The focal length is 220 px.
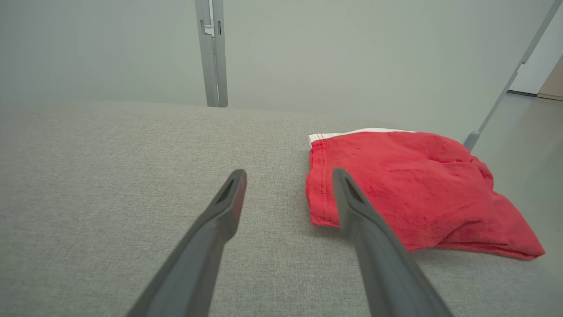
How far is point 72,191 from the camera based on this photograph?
0.23 metres

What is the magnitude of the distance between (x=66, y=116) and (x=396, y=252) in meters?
0.52

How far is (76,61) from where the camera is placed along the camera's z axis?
2.201 feet

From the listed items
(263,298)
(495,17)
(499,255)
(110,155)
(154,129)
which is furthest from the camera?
(495,17)

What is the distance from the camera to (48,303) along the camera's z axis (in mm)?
150

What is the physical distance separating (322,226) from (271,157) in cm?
12.3

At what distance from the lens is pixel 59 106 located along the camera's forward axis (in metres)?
0.40

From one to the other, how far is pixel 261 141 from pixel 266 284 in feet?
0.67

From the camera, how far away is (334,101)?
761 millimetres

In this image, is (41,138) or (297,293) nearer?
(297,293)

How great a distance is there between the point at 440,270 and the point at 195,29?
0.76m

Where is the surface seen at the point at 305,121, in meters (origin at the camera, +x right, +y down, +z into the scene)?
(0.046, -0.072, 0.434)

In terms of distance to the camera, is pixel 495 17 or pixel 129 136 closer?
pixel 129 136

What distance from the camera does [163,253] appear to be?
0.19 metres

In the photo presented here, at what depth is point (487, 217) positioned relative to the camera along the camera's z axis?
0.17 m

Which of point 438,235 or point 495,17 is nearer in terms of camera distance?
point 438,235

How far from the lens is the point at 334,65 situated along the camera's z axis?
2.283ft

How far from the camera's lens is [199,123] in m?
0.37

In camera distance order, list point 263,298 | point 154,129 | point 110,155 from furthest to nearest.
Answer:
point 154,129, point 110,155, point 263,298

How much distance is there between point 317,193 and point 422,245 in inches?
3.83

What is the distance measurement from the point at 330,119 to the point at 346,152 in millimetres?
214

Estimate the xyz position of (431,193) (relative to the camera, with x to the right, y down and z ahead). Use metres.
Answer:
(0.131, 0.032, 0.191)

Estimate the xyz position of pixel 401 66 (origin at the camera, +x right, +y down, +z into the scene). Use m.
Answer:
(0.381, -0.292, 0.693)
